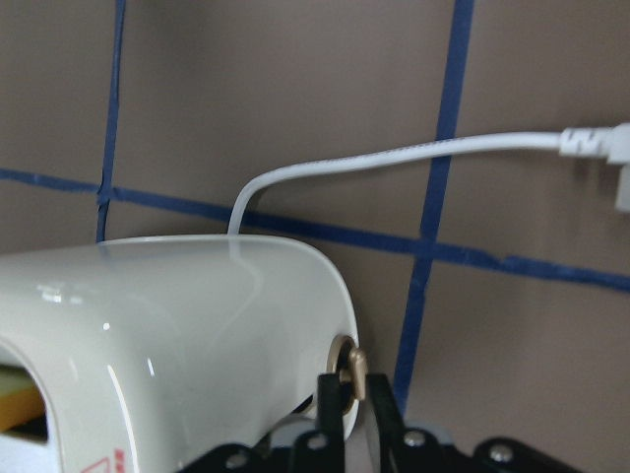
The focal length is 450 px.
The difference in camera distance, point 530,349 minus point 195,425, is 4.0 inches.
The 3D distance between point 586,62 and point 154,82 comes to 10.5 inches.
The depth at point 567,237 is 8.9 inches.
The camera is separated from point 530,247 by 9.1 inches.
The depth at point 586,62 is 8.5 inches.
